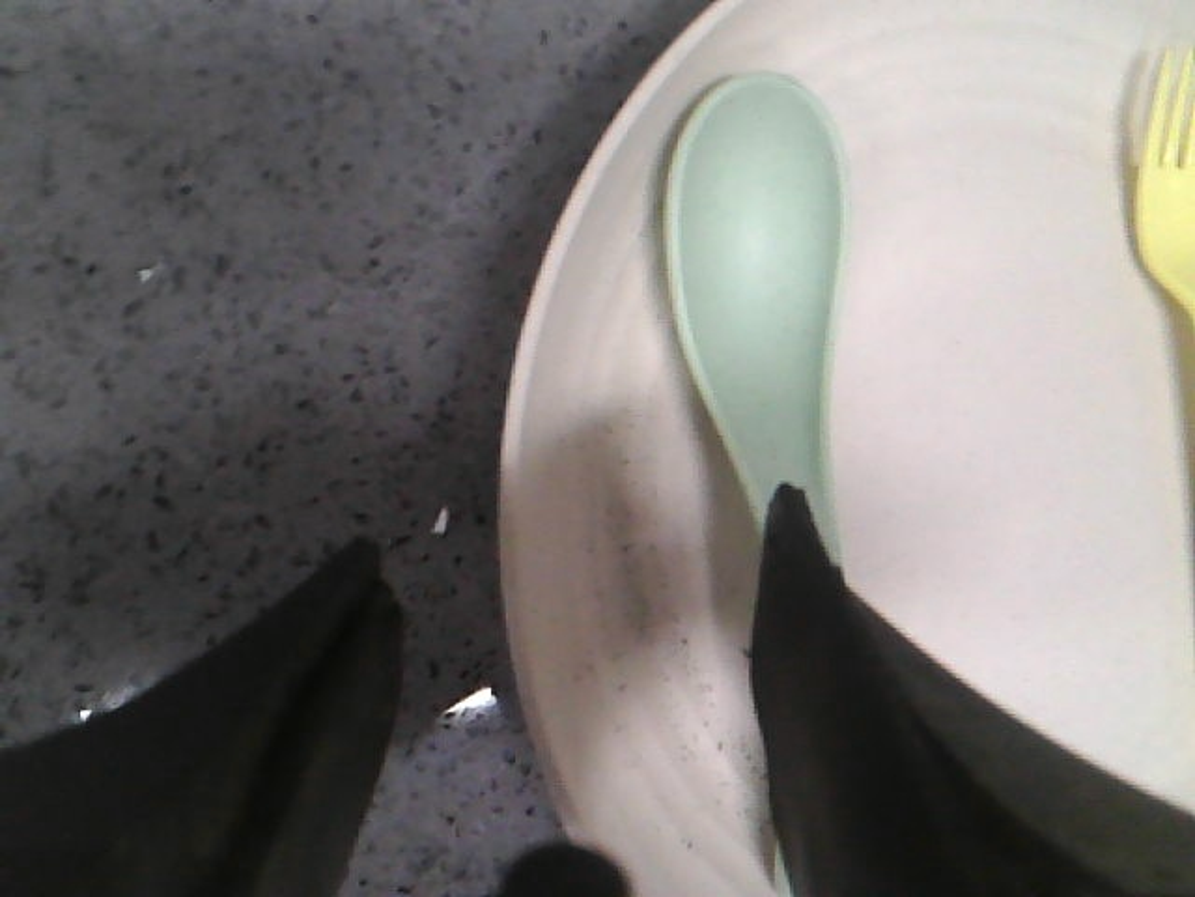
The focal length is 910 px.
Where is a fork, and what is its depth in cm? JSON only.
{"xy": [1164, 215], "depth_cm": 20.3}
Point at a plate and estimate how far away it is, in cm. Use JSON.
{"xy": [1011, 458], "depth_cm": 20.3}
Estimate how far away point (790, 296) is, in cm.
17.2
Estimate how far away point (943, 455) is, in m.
0.199
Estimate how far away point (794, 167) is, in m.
0.170
